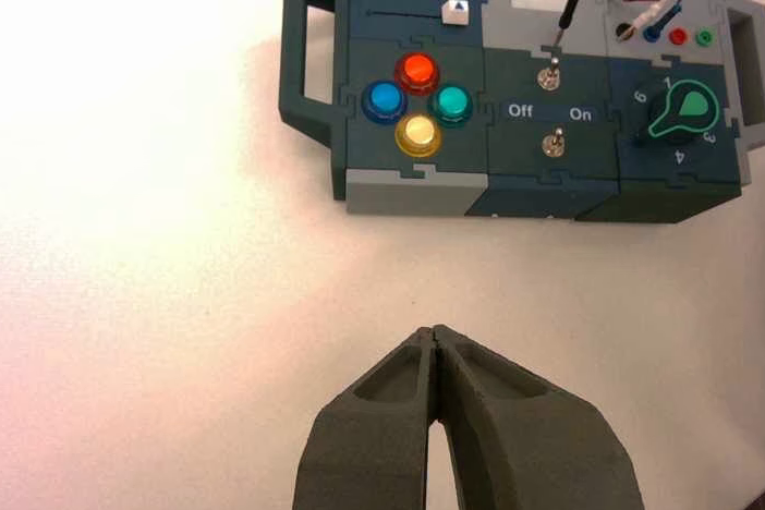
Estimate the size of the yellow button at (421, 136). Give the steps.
True size ~ 3.1 cm
Endpoints: (396, 136), (440, 136)
Size in pixels = 440 - 396 = 44 px
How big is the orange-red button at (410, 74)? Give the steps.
True size ~ 3.1 cm
Endpoints: (395, 74), (438, 74)
Size in pixels = 438 - 395 = 43 px
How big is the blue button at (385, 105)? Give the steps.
True size ~ 3.0 cm
Endpoints: (368, 87), (399, 119)
Size in pixels = sqrt((399 - 368)**2 + (119 - 87)**2) = 45 px
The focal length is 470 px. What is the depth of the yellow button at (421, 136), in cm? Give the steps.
Depth = focal length * true size / size in pixels = 470 * 3.1 / 44 = 33.1 cm
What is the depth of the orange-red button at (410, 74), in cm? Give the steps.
Depth = focal length * true size / size in pixels = 470 * 3.1 / 43 = 33.9 cm
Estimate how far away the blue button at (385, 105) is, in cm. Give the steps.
Depth = focal length * true size / size in pixels = 470 * 3.0 / 45 = 31.3 cm
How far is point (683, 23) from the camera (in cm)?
37.5
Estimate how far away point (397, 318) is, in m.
0.394
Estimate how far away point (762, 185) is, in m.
0.458
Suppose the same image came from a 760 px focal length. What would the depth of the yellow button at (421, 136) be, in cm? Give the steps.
Depth = focal length * true size / size in pixels = 760 * 3.1 / 44 = 53.5 cm
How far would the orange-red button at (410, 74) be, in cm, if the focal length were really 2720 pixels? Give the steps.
Depth = focal length * true size / size in pixels = 2720 * 3.1 / 43 = 196.1 cm
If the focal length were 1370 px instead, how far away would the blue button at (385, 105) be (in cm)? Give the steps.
Depth = focal length * true size / size in pixels = 1370 * 3.0 / 45 = 91.3 cm
